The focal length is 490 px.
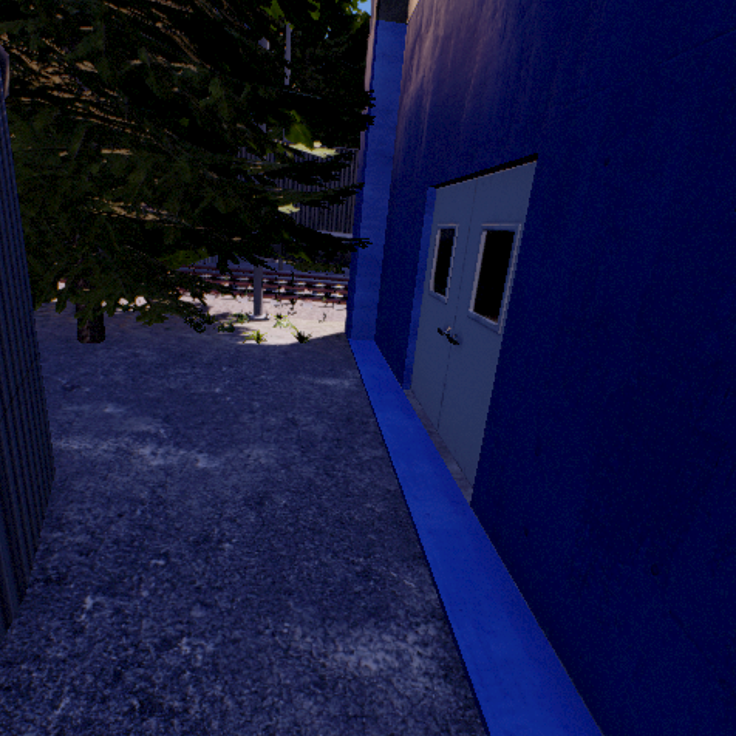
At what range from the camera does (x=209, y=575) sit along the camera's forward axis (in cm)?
282

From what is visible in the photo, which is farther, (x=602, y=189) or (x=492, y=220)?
(x=492, y=220)

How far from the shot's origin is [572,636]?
91.3 inches

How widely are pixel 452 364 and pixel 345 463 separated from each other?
1.46m

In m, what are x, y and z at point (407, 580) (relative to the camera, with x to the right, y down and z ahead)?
(0.24, 1.33, 2.96)

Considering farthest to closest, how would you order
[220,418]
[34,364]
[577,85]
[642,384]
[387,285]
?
[387,285], [220,418], [34,364], [577,85], [642,384]

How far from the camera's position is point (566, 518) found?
2480mm

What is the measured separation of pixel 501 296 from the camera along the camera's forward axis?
392 cm

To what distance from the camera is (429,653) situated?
2425 millimetres

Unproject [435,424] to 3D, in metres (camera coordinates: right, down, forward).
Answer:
(0.73, 0.64, 5.38)

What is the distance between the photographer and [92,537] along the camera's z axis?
306cm

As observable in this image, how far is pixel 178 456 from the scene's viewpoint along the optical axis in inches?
167

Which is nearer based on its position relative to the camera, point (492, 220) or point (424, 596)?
point (424, 596)

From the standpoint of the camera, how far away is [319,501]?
148 inches

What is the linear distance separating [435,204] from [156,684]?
18.1 feet

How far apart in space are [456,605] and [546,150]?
272cm

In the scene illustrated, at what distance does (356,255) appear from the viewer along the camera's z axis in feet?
30.1

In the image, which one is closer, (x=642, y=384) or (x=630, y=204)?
(x=642, y=384)

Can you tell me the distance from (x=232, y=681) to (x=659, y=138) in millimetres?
2970

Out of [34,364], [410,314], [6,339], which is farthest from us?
[410,314]

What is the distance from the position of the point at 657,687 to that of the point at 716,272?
59.6 inches

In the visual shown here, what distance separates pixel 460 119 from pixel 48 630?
513cm

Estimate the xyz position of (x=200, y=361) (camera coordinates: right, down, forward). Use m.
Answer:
(-2.46, -0.07, 7.25)
